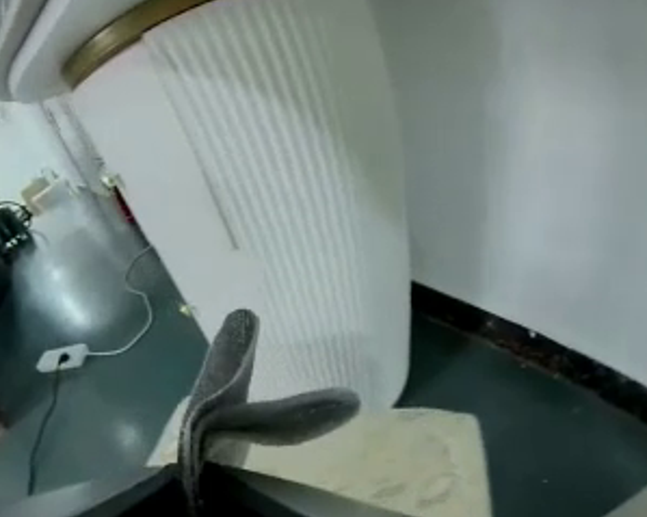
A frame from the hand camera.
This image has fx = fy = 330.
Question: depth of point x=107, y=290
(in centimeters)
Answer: 128.1

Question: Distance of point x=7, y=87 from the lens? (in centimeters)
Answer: 21.7

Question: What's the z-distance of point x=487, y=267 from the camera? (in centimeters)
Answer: 70.2

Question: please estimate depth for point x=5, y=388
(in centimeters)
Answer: 77.9

